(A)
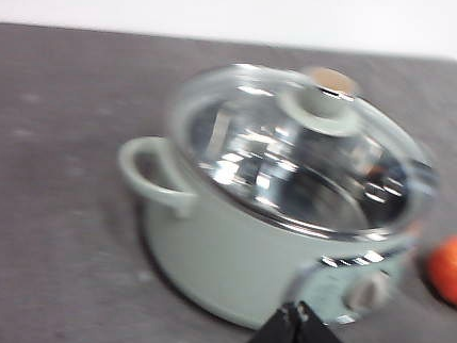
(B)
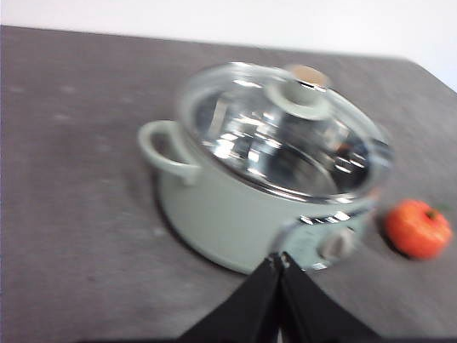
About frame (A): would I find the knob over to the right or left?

Right

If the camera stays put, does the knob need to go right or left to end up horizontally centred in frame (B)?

Left

